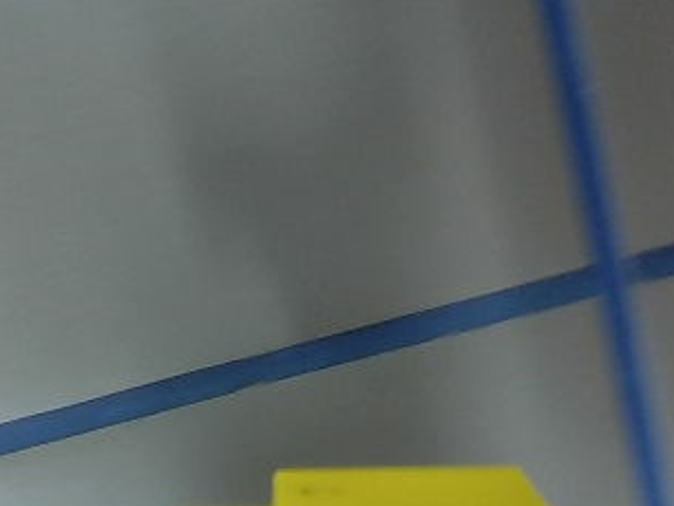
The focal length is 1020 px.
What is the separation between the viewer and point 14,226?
1.083 feet

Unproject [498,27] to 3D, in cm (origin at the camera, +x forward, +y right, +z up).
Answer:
(34.1, 5.2, 7.3)

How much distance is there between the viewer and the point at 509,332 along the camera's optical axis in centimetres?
34.6

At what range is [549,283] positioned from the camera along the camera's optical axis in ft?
1.136

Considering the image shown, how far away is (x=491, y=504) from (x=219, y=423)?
215 millimetres

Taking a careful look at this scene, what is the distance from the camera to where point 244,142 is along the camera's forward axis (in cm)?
33.6

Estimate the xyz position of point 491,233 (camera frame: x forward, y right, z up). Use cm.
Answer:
(34.4, 5.1, 0.6)

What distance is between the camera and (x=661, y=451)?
1.154ft

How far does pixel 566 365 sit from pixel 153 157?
0.504 feet

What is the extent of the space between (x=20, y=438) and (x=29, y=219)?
0.239 ft

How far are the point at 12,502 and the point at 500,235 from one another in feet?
0.609

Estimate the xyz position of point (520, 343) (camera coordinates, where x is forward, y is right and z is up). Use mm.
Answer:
(346, 61, -30)

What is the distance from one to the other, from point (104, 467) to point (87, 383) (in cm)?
2.9

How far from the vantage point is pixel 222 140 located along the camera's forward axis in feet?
1.099

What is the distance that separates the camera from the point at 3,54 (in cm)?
32.8

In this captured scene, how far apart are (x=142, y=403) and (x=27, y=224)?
7.0 centimetres

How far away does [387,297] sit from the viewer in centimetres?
34.2

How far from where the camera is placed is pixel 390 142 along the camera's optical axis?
0.340 m
